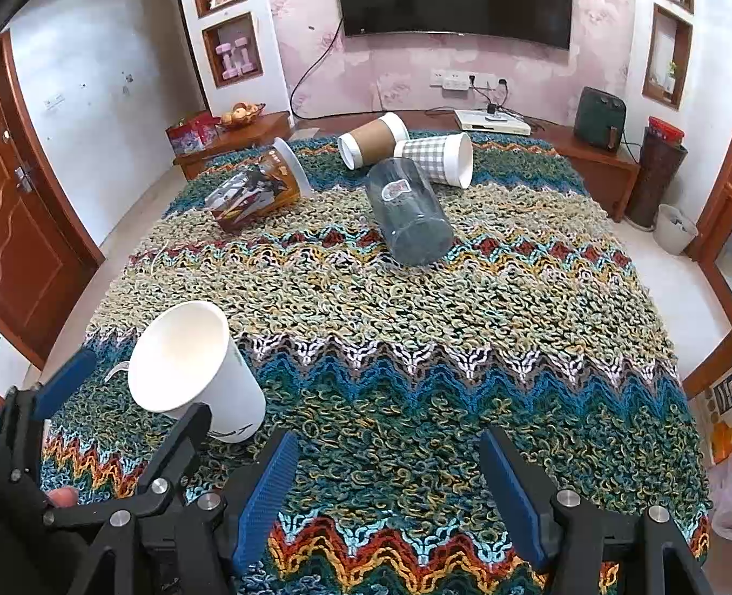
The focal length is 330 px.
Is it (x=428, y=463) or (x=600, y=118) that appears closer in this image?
(x=428, y=463)

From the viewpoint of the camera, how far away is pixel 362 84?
1.476 metres

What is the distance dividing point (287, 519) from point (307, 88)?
6.117 feet

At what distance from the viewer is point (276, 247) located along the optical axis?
0.336 m

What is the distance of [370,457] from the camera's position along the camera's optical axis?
0.628 feet

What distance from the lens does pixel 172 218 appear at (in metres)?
0.460

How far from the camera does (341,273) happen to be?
0.304 meters

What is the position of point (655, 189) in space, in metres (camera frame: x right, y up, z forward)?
(1.429, 0.624, 1.153)

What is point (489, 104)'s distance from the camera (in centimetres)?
136.5

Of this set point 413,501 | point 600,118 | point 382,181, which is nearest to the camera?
point 413,501

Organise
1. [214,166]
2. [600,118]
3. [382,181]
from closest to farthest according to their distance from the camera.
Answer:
[382,181]
[214,166]
[600,118]

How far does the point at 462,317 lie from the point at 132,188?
107.13 inches

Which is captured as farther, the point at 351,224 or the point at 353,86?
the point at 353,86

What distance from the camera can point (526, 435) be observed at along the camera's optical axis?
0.185 metres

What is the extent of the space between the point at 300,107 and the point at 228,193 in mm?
1573

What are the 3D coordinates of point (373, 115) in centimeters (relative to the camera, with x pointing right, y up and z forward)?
(2.3, 94.1, 153.7)

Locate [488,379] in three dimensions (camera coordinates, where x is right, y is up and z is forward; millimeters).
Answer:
(87, -57, 220)

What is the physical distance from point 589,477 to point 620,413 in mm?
59

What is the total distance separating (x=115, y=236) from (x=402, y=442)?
99.82 inches

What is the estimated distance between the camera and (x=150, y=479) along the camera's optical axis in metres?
0.097

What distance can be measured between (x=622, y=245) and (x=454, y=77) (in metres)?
1.516

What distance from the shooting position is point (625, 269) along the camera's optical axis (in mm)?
274

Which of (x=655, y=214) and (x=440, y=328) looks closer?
(x=440, y=328)
